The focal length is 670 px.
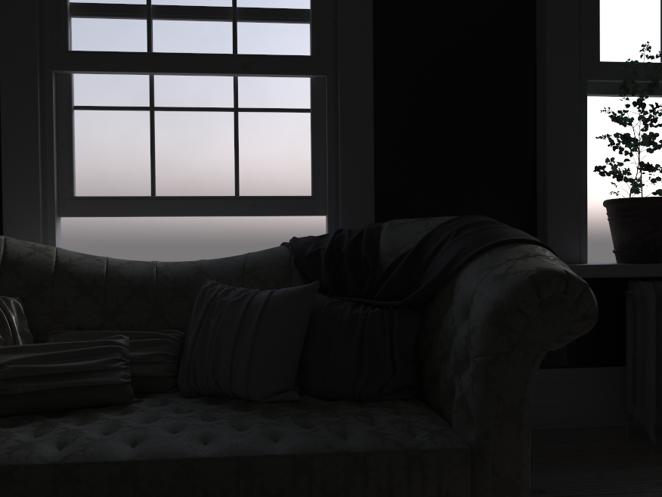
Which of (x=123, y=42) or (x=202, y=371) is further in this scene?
(x=123, y=42)

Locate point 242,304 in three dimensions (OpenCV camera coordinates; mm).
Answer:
(-340, 214, 2559)

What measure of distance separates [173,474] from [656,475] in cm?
217

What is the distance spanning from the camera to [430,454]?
6.40 feet

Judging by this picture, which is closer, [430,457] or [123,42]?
[430,457]

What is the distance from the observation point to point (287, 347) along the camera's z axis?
247 cm

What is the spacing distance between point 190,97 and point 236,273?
110 centimetres

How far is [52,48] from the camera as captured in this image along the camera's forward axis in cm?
333

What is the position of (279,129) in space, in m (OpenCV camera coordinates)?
(-0.27, -0.62, 3.53)

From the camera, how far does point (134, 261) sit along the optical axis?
9.79 feet

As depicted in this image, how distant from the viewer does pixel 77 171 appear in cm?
342

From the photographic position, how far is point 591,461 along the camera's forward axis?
3.11m

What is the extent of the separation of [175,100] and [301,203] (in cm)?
83

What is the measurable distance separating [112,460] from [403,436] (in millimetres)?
850

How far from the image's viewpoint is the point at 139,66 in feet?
11.1

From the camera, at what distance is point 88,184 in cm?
342

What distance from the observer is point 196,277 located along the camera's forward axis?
114 inches

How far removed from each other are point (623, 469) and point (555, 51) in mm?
2120

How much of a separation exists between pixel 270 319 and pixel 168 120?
1476 millimetres

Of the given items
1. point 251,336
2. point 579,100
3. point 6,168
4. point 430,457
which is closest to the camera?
point 430,457

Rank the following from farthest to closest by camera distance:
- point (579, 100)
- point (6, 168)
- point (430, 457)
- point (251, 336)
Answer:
1. point (579, 100)
2. point (6, 168)
3. point (251, 336)
4. point (430, 457)

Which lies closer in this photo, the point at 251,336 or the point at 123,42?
the point at 251,336

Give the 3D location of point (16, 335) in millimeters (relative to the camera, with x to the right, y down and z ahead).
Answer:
(-1186, 328, 2514)
